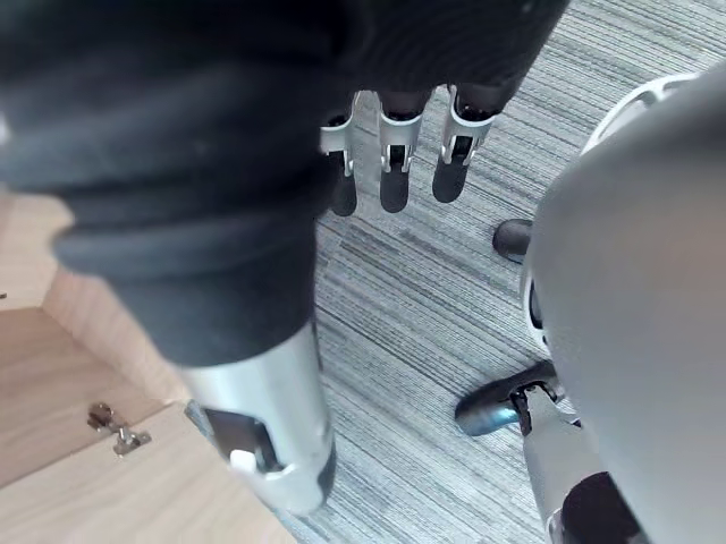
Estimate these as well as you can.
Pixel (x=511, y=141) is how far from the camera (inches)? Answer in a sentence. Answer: I'd say 22 in.
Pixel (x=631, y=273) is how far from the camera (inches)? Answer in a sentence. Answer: I'd say 4 in.
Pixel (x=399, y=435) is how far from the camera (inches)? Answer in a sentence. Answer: I'd say 25 in.
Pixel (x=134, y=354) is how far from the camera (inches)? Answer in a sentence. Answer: I'd say 26 in.
